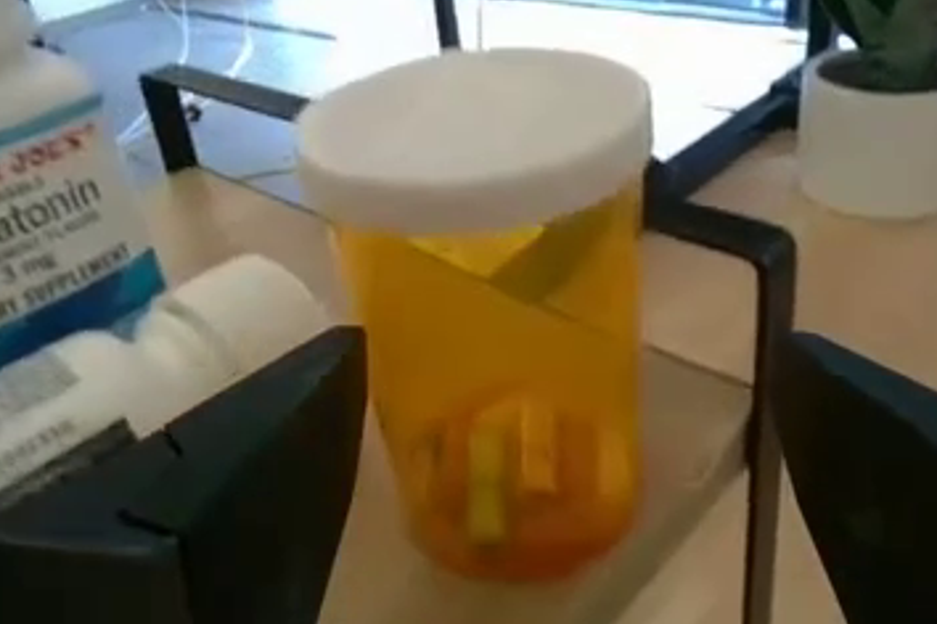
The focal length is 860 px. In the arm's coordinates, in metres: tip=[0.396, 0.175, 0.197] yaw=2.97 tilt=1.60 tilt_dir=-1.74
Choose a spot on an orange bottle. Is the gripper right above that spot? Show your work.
Orange bottle: pixel (490, 313)
Where the gripper would land: (575, 371)
Offset right in the image ~ -0.010 m
Offset up in the image ~ 0.002 m
Image right, in the arm's axes = (cos(yaw), sin(yaw)) = (cos(2.97), sin(2.97)) = (-0.985, 0.171)
Image up, in the arm's axes = (-sin(yaw), cos(yaw)) = (-0.171, -0.985)
Move = offset right * image right + offset up * image up = -0.010 * (-0.985, 0.171) + 0.002 * (-0.171, -0.985) = (0.010, -0.004) m
Goal = tip + move = (0.396, 0.175) + (0.010, -0.004) = (0.406, 0.171) m
Distance to move = sqrt(0.010**2 + (-0.004)**2) = 0.011 m
Lined up (within 0.02 m)? 0.011 < 0.02, so yes
